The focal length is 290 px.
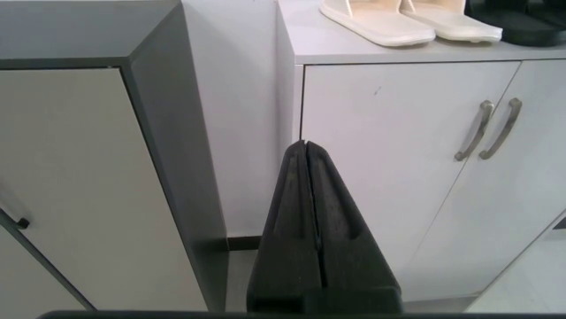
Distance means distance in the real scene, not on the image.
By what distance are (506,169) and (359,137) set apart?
238mm

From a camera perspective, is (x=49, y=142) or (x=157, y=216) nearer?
(x=49, y=142)

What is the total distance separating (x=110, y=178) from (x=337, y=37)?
0.311m

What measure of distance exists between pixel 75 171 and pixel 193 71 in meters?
0.243

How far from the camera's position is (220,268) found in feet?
2.497

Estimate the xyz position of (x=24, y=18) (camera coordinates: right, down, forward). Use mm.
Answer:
(-310, -175, 347)

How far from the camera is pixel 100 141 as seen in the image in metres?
0.316

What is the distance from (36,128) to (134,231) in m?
0.192

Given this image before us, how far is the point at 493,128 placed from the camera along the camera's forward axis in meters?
0.342

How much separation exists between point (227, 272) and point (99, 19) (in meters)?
0.735

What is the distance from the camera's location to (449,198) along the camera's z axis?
42.3 cm

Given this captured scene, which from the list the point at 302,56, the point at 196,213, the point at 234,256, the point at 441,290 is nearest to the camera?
the point at 302,56

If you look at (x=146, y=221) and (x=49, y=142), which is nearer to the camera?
(x=49, y=142)

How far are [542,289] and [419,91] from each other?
98.4 cm

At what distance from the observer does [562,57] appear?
0.949 feet

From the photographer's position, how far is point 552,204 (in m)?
0.468

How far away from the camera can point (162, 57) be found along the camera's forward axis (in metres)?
0.346

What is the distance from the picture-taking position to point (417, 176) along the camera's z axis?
1.252ft

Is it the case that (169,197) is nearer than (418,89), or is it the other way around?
(418,89)

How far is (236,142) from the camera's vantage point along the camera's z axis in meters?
0.630

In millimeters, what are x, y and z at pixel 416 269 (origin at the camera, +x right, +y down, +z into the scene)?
(279, 219, 592)

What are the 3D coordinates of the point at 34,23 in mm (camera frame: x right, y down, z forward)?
(-287, -162, 333)

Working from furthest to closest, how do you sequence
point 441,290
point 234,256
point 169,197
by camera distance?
point 234,256, point 441,290, point 169,197
